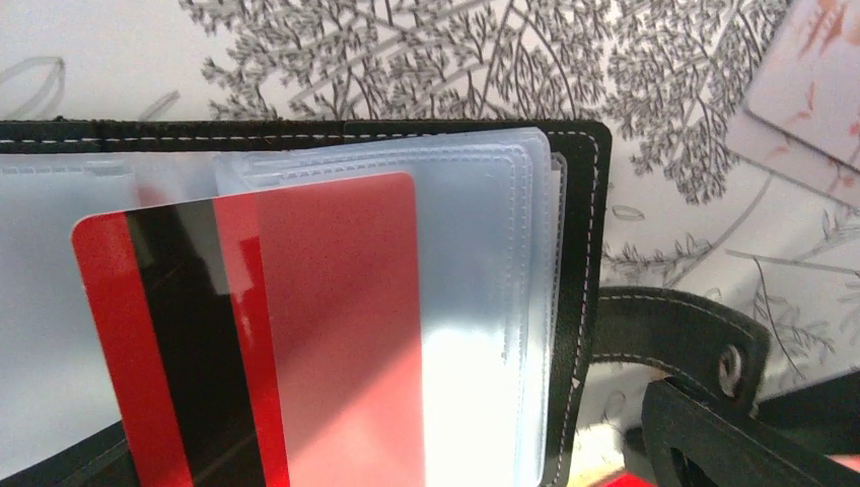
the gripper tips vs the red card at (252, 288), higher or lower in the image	Lower.
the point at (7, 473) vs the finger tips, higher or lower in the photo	Lower.
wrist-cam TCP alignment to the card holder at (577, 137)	Right by 1.2 in, up by 2.0 in.
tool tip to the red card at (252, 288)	1.9 in.
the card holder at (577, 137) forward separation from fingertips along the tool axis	1.0 in.
